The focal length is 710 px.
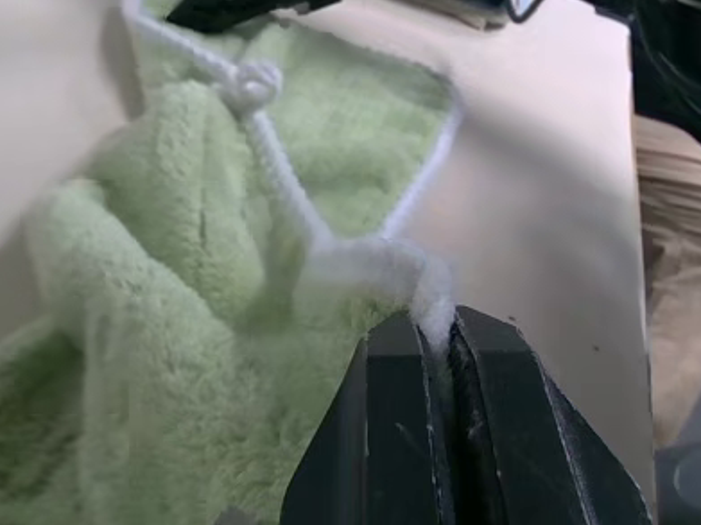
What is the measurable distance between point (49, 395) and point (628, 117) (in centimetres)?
44.5

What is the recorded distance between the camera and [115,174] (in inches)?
8.97

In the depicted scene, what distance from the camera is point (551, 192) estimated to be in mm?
371

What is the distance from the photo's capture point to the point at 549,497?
61mm

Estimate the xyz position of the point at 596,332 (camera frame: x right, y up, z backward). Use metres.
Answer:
(0.101, -0.029, -0.290)

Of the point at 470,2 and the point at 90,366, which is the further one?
the point at 470,2

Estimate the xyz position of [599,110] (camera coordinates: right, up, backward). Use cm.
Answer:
(17.5, 10.7, -49.3)

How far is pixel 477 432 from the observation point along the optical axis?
68mm

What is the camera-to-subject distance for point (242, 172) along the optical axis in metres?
0.26

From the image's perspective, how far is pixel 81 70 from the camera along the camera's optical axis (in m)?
0.33

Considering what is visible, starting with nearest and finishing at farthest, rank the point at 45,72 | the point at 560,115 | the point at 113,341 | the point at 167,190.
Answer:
the point at 113,341 < the point at 167,190 < the point at 45,72 < the point at 560,115

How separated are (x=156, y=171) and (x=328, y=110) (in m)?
0.15

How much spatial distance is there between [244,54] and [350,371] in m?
0.33

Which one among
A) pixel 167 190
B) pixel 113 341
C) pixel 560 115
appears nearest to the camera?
pixel 113 341

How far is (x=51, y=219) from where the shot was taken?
0.641 ft

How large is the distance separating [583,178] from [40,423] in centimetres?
31.4

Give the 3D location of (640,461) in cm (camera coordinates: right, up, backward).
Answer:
(10.0, -6.9, -24.1)

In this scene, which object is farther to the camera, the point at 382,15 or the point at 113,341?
the point at 382,15

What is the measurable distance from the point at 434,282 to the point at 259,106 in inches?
8.69

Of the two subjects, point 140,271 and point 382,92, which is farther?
point 382,92

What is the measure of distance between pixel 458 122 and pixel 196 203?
0.22 m

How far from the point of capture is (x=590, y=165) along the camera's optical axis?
0.41 m

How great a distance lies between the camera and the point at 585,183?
0.39 meters
